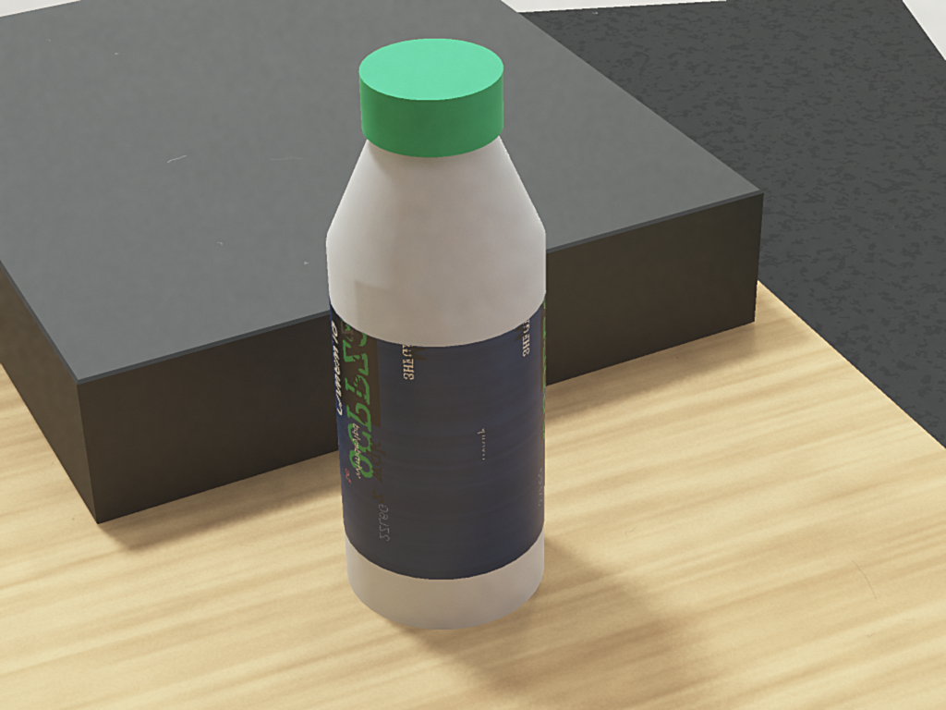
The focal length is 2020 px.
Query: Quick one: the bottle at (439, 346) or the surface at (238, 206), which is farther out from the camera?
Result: I'd go with the surface at (238, 206).
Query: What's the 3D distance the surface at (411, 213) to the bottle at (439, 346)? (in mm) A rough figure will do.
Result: Estimated: 30 millimeters.
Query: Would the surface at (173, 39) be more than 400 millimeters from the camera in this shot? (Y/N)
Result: Y.
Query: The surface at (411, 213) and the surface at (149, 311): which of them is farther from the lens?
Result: That would be the surface at (149, 311).
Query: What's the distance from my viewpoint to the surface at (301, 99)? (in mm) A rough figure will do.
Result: About 612 millimeters from the camera.
